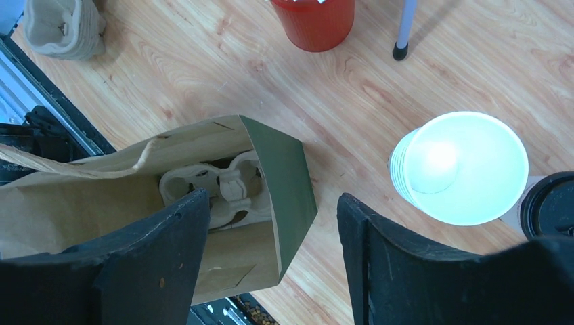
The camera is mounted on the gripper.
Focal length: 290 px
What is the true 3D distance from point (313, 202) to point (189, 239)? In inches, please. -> Around 11.9 in, point to point.
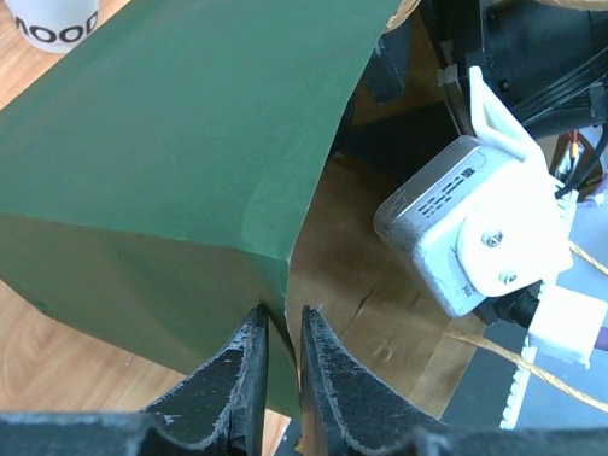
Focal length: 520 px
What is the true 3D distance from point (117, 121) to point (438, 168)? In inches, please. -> Around 4.8 in, point to point.
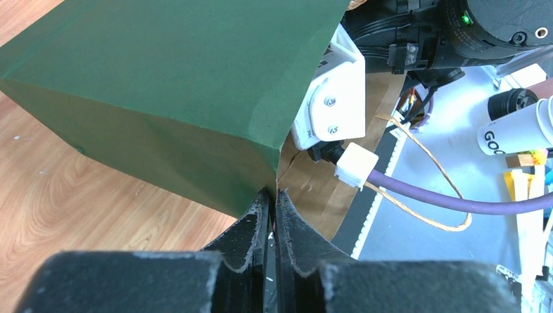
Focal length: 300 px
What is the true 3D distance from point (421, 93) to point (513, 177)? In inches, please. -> Around 10.6 in, point to point.
